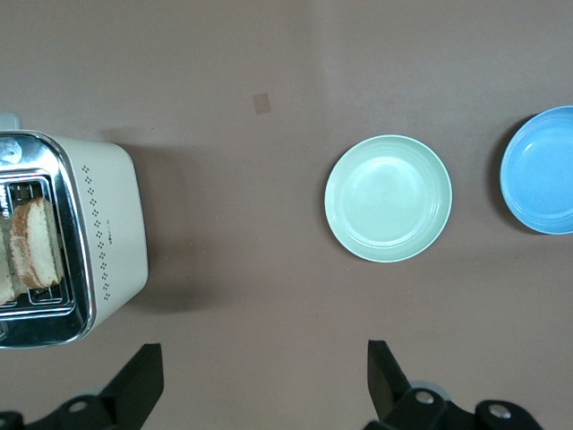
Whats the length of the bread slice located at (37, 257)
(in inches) 3.7 inches
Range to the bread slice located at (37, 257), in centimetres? 37.5 centimetres
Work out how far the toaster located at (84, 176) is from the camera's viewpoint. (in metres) 0.403 metres
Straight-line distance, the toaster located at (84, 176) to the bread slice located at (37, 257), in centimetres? 10.2 centimetres
